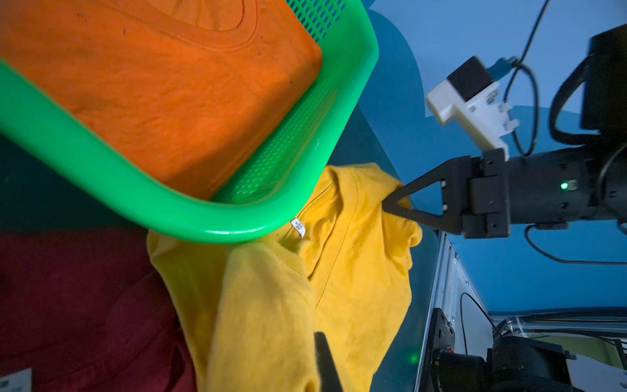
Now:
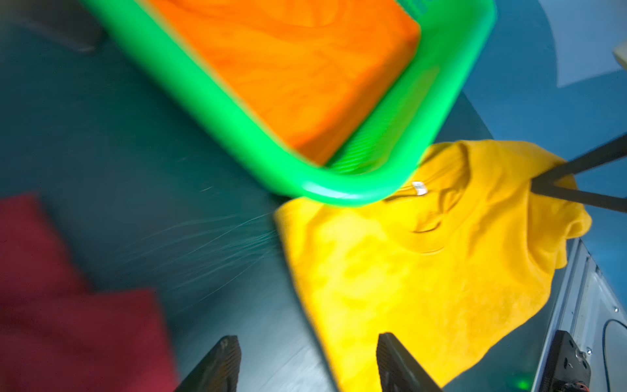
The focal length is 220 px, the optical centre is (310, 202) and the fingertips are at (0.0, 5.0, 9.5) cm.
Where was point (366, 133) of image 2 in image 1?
[272, 149]
